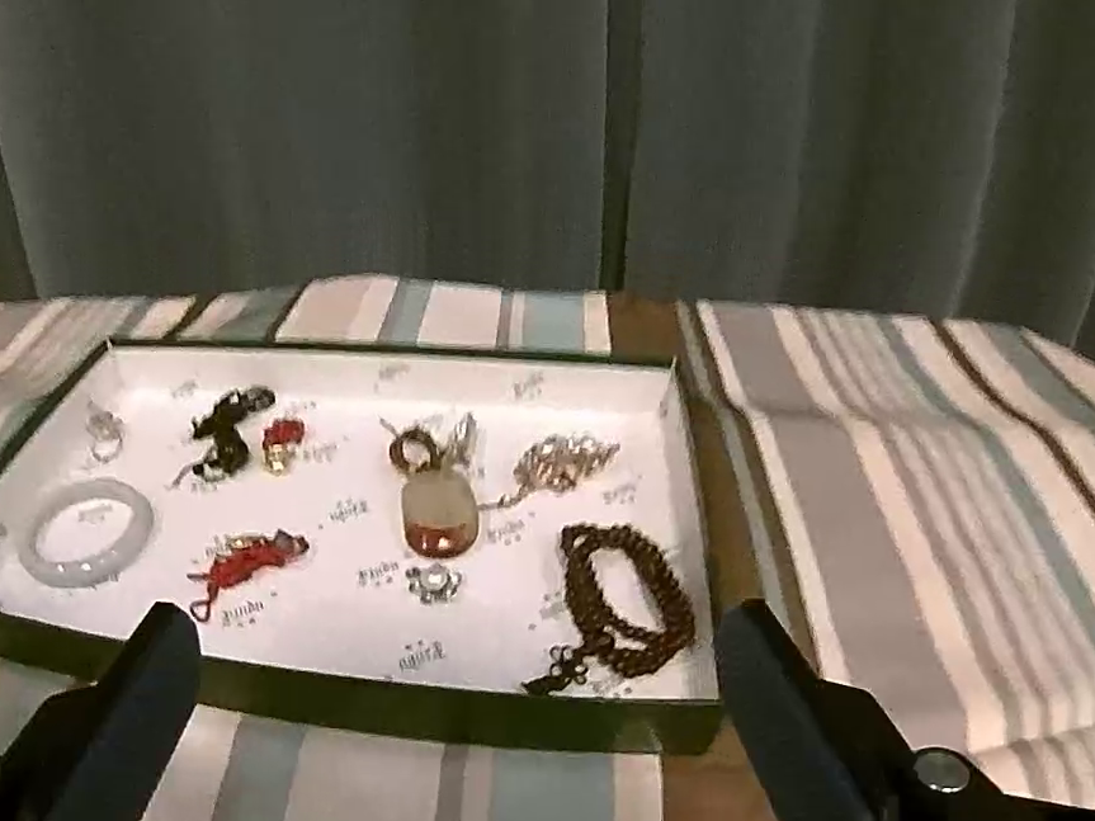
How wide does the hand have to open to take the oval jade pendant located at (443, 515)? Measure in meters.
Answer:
0.034 m
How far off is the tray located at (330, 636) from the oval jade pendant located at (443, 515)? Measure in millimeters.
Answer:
73 mm
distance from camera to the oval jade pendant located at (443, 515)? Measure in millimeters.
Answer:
336 mm
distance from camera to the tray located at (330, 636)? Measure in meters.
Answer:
0.299 m
